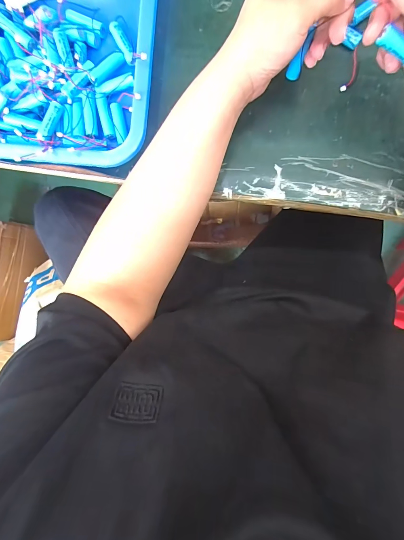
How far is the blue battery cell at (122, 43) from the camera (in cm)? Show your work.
Opposite edges: (110, 22), (133, 64)
Real span ≈ 5.8 cm
Apparent span = √((133 − 110)² + (64 − 22)²) = 48 px
Focal length ≈ 270 px
Depth = focal length × real span ÷ apparent span = 270 × 5.8 ÷ 48 = 32.6 cm
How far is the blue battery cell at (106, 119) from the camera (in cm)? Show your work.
Opposite edges: (99, 93), (110, 138)
Real span ≈ 5.7 cm
Apparent span = √((110 − 99)² + (138 − 93)²) = 46 px
Depth = focal length × real span ÷ apparent span = 270 × 5.7 ÷ 46 = 33.5 cm
